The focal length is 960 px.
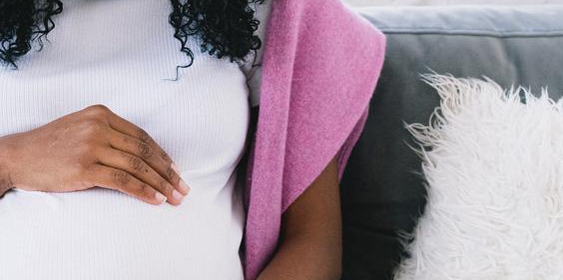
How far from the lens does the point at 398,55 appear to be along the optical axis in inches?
52.1

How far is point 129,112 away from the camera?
43.2 inches

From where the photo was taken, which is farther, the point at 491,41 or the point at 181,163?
the point at 491,41

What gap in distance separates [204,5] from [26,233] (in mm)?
329

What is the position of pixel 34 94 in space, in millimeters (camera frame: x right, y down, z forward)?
(-284, -52, 1081)

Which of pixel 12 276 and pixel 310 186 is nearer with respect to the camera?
pixel 12 276

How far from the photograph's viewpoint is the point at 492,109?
48.3 inches

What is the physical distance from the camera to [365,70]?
4.10 ft

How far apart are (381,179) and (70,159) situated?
472mm

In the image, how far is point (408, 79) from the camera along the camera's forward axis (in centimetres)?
132

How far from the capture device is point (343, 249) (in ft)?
4.36

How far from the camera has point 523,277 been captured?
109cm

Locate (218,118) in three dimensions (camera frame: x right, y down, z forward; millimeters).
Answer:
(-74, -25, 1115)

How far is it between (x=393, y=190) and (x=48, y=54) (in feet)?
1.65

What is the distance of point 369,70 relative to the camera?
1251 mm

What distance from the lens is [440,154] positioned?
1245 millimetres

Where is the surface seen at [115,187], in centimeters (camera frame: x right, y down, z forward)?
(-18, 5, 102)

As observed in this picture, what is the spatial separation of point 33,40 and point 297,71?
338mm

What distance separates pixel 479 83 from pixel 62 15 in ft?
1.80

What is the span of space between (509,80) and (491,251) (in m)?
0.31

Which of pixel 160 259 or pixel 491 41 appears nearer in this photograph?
pixel 160 259
